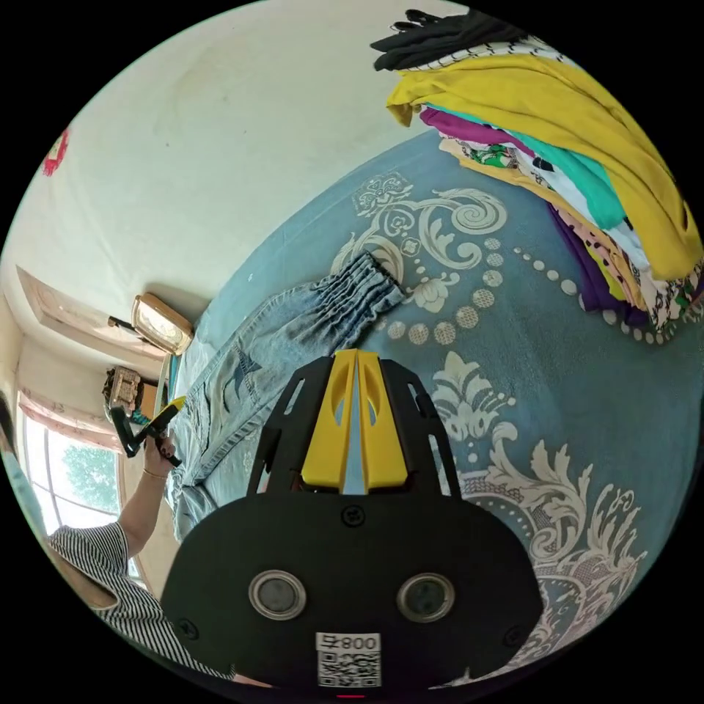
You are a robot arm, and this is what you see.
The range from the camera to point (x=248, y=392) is 321 millimeters.
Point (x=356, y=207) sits 309 millimeters from the camera.
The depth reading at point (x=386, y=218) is 258 millimeters.
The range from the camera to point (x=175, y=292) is 685 millimeters.
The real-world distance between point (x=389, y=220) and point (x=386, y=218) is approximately 9 millimeters.
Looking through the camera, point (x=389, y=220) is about 253 millimeters away.
